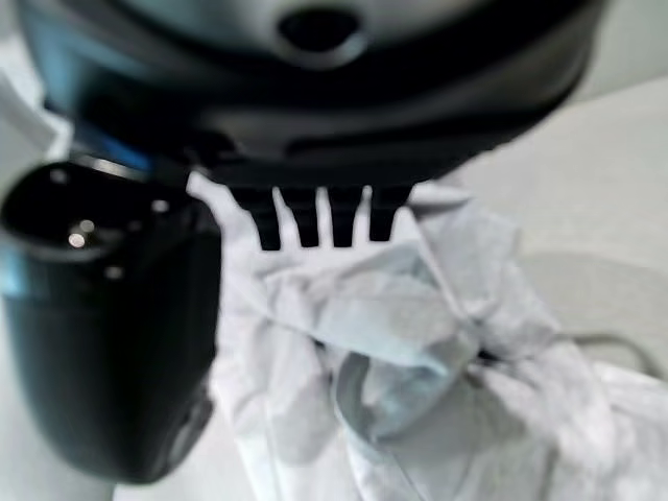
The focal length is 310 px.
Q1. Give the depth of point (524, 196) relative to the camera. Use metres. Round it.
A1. ~0.30 metres.

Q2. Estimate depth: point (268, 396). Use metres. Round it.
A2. ~0.19 metres.

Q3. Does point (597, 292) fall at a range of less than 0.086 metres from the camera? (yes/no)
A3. No.

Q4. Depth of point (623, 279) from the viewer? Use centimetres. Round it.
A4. ~21 centimetres.

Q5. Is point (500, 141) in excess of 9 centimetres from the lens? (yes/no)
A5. No.

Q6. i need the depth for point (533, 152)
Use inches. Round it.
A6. ~13 inches.

